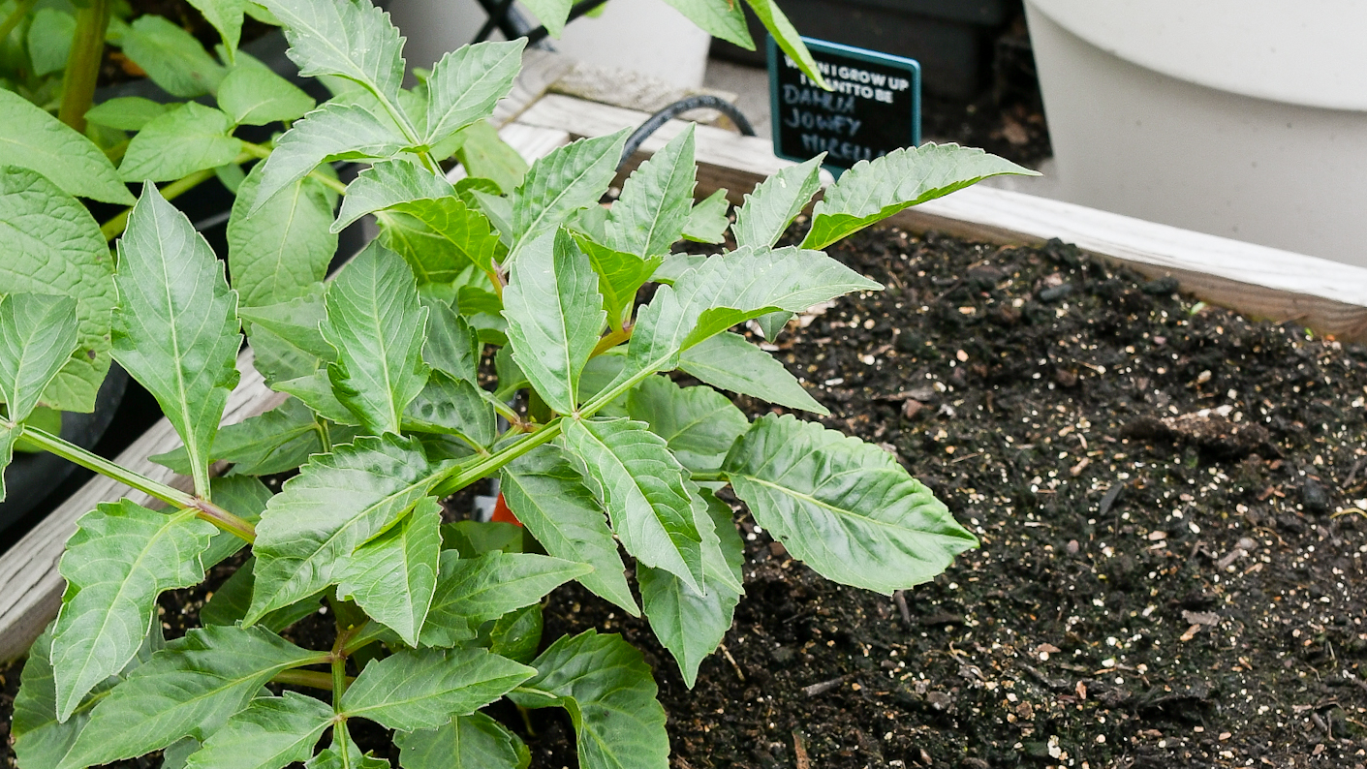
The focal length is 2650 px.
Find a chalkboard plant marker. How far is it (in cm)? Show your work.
Position in the image: (843, 106)
Opposite edges: (771, 110), (918, 101)
Span in the image = √((918 − 771)² + (110 − 101)²) = 147 px
Real span ≈ 6.5 cm
Depth = focal length × real span / span in the image = 2650 × 6.5 / 147 = 117.2 cm
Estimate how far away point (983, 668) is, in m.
1.012
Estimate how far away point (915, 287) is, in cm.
117.2
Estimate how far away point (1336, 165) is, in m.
1.215
